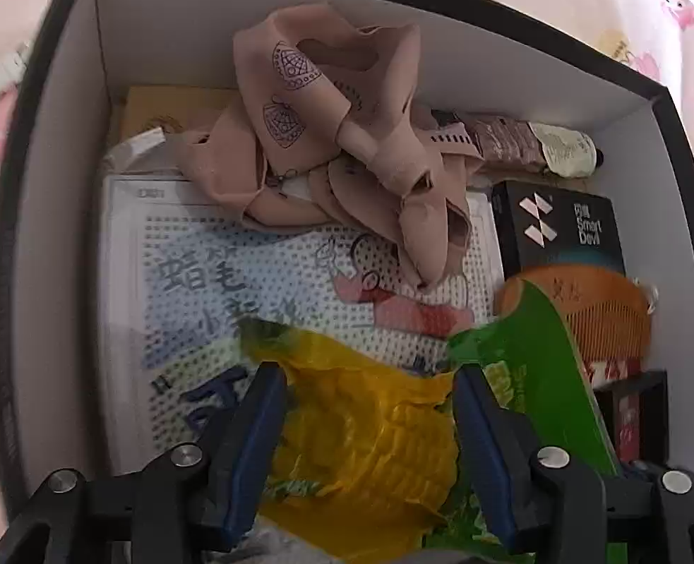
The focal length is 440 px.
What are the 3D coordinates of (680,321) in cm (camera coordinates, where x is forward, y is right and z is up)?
(20.0, 19.6, -2.6)

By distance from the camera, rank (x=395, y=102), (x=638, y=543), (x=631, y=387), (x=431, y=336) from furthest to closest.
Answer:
(x=631, y=387) → (x=431, y=336) → (x=395, y=102) → (x=638, y=543)

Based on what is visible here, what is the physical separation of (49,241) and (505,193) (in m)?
0.195

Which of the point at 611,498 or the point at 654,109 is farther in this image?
the point at 654,109

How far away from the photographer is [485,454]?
3.53 inches

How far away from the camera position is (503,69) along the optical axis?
17.7cm

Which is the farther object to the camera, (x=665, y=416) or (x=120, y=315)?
(x=665, y=416)

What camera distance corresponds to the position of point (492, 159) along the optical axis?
201mm

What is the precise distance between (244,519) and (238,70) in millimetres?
133

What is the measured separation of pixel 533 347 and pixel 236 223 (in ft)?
0.397

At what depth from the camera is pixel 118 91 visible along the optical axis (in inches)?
6.43

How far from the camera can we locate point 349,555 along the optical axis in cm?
13.2

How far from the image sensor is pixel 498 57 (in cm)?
16.7

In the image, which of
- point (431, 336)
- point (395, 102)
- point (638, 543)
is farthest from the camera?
point (431, 336)

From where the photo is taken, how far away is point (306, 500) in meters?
0.130

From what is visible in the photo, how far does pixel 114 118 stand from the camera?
16.4 cm

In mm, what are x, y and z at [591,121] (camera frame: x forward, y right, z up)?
(229, 154, 100)

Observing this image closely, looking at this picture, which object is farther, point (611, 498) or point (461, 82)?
point (461, 82)

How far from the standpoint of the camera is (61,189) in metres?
0.107

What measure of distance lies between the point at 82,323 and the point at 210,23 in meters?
0.118

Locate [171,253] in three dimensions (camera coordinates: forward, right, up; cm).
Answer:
(14.5, -6.2, 1.0)

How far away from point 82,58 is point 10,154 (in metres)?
0.061

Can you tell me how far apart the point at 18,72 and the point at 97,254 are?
0.121 m
